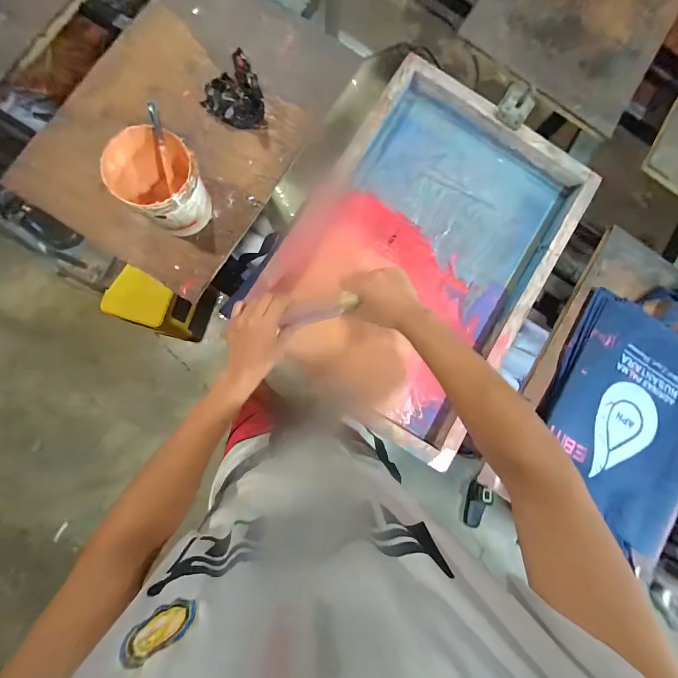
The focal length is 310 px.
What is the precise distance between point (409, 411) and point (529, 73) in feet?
2.54

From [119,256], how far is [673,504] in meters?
1.17

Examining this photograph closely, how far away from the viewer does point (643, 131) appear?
0.76m

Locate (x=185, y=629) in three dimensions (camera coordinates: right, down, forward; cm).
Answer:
(-9.9, 18.7, 20.2)

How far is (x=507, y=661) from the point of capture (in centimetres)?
19.6

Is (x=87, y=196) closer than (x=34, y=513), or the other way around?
(x=87, y=196)

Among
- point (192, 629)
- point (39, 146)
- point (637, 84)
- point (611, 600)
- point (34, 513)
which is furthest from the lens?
point (34, 513)

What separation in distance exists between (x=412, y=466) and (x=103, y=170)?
2.217 feet

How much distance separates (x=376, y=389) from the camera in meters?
0.61

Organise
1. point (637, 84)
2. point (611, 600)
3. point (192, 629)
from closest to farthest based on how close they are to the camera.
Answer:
point (192, 629)
point (611, 600)
point (637, 84)

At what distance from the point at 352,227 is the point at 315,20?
51.7 cm

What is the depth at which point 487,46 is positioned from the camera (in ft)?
2.22

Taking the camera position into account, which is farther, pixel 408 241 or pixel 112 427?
pixel 112 427

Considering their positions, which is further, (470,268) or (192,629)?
(470,268)

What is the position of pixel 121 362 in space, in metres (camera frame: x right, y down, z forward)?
(-1.028, 0.110, 1.480)

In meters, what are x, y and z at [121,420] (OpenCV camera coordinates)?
(-1.011, 0.377, 1.453)

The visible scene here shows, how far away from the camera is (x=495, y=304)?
24.46 inches

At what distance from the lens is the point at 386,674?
0.603ft

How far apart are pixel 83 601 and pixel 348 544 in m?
0.23

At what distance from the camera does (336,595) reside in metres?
0.23

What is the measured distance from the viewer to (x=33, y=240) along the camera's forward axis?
125.1cm

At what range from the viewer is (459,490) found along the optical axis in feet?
1.73

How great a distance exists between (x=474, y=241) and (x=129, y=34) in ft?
2.52
